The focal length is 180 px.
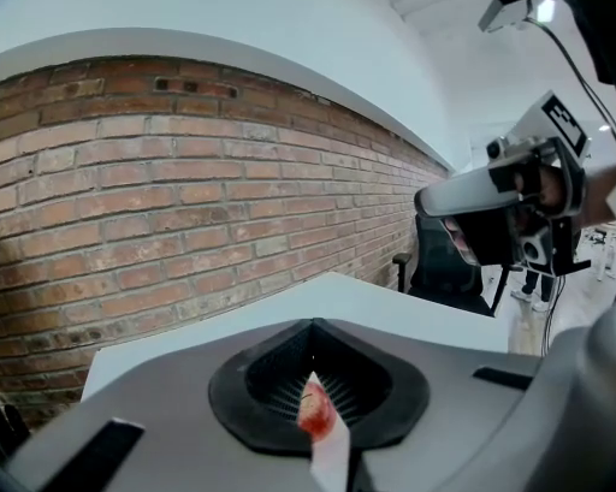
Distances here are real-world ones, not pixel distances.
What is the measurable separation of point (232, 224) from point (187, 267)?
161mm

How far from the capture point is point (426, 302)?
431 millimetres

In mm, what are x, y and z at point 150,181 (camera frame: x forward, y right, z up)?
(323, -356, 142)

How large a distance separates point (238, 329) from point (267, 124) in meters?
0.578

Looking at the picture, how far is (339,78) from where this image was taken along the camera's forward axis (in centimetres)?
45.0

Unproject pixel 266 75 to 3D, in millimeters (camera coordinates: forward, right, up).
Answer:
(396, -124, 492)

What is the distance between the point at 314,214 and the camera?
640 mm

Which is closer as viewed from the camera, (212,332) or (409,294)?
(212,332)

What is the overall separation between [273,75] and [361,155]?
0.523 meters

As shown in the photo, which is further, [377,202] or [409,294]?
[409,294]

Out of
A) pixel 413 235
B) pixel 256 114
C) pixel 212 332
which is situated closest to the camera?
pixel 212 332

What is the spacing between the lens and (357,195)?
2.593 ft

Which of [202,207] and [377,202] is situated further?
[377,202]

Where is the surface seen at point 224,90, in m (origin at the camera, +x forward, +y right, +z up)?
(0.377, -0.234, 0.423)

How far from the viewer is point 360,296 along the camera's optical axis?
0.518 meters

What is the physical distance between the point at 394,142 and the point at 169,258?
4.153 feet

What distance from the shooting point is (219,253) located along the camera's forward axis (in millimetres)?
452

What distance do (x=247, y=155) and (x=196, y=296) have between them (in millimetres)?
402

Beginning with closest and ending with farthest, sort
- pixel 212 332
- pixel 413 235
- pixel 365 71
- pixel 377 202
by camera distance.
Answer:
pixel 212 332
pixel 365 71
pixel 377 202
pixel 413 235

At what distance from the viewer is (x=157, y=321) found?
1.185 ft

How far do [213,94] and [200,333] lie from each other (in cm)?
61.8

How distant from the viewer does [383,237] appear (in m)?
0.990

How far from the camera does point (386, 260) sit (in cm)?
105.3
